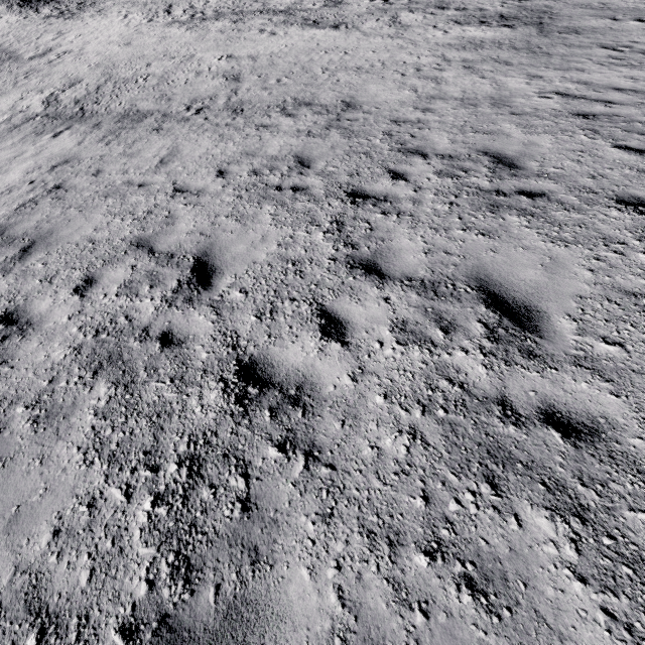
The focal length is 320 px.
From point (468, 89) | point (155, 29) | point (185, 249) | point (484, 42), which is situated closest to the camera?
point (185, 249)

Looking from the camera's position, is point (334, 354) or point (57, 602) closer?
point (57, 602)

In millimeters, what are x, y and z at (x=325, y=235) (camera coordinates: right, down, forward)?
(40, -1391, 5145)

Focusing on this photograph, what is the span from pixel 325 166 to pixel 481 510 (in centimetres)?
683

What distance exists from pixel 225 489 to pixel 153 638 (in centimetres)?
89

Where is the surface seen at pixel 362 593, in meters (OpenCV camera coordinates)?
(0.25, 1.69, 2.01)

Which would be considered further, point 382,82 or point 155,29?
point 155,29

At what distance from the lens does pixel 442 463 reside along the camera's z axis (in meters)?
2.52

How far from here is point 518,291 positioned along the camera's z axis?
372 cm

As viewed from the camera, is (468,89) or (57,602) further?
(468,89)

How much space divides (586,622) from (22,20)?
213ft

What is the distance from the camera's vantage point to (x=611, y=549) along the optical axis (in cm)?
202

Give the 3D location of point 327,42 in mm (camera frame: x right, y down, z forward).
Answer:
(224, -13821, 15938)

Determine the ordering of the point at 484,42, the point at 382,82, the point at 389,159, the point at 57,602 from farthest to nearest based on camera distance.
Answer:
the point at 484,42, the point at 382,82, the point at 389,159, the point at 57,602

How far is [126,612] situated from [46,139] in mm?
16247

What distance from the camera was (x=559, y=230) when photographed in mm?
4426

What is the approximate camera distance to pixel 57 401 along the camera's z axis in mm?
3447

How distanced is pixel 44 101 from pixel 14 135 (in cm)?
530

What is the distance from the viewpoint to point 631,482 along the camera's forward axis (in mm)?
2270

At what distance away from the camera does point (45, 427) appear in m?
3.22

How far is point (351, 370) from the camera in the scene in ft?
10.8

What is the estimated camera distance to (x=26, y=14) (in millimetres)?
40781

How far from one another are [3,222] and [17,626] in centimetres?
859
